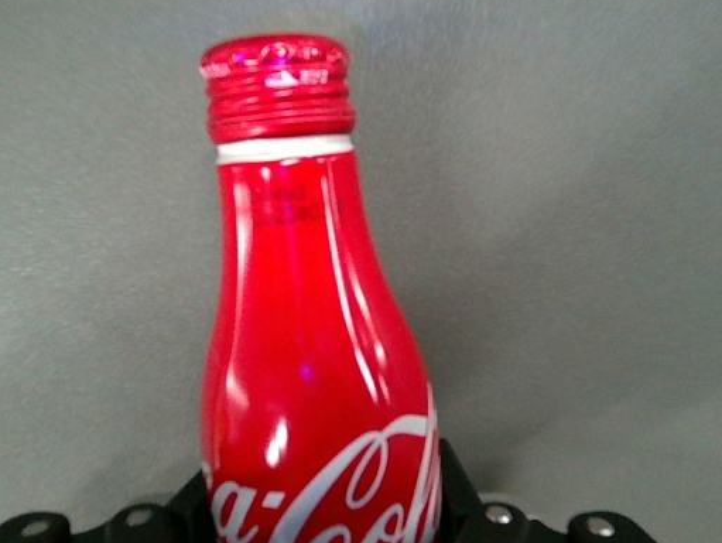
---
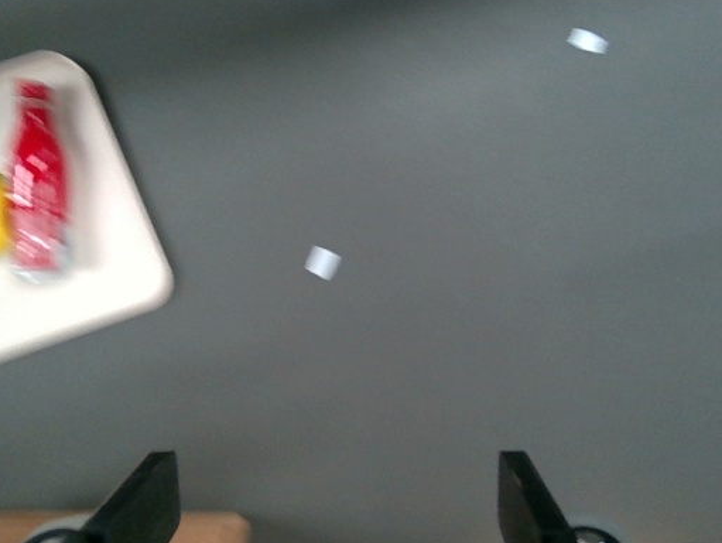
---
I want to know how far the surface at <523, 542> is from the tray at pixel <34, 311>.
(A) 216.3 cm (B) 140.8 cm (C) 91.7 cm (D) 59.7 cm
D

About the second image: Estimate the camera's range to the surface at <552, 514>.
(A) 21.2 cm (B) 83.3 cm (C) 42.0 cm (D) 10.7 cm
D

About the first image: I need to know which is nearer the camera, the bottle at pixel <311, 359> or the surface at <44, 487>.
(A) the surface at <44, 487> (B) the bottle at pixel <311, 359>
B

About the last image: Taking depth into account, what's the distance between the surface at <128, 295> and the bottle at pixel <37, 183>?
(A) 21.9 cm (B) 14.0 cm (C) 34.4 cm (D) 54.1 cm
B

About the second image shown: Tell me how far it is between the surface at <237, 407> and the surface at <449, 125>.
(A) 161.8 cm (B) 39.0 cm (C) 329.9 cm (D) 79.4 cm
B

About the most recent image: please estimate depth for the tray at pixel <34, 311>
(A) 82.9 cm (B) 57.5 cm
B

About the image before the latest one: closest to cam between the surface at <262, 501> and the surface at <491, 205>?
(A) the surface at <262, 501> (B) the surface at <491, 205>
A

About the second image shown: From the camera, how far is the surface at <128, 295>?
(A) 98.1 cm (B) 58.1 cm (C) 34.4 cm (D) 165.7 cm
B

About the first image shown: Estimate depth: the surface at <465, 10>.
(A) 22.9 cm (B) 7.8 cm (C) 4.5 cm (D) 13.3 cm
D

